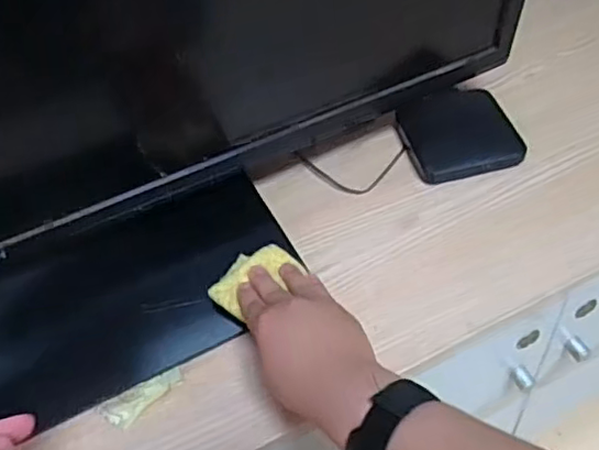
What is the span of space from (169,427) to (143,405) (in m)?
0.029

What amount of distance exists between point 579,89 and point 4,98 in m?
0.640

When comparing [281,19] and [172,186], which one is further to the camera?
[281,19]

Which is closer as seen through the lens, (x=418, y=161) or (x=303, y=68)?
(x=418, y=161)

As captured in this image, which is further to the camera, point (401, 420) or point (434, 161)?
point (434, 161)

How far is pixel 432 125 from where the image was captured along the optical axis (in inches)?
28.35

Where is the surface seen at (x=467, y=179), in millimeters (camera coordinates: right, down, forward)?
(172, -46, 672)

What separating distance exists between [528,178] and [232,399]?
36.5cm

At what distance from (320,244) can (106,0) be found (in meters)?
0.339

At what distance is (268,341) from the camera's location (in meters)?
0.480

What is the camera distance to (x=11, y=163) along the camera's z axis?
0.691 meters

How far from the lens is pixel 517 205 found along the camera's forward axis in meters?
0.651

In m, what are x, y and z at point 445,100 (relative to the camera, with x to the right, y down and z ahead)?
(0.166, -0.141, 0.746)

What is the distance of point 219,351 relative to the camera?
1.830ft

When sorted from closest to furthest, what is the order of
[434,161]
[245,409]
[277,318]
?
1. [277,318]
2. [245,409]
3. [434,161]

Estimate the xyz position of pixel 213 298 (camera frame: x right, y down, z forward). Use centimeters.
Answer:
(-7.4, 6.4, 56.8)

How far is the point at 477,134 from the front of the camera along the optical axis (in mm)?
697

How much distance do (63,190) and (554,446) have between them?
0.803 meters

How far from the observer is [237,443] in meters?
0.522

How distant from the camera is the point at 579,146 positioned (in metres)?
0.681

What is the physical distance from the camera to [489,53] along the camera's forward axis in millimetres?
676

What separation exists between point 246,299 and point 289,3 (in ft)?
1.253

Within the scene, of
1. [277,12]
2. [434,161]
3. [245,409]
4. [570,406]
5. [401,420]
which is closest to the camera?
[401,420]
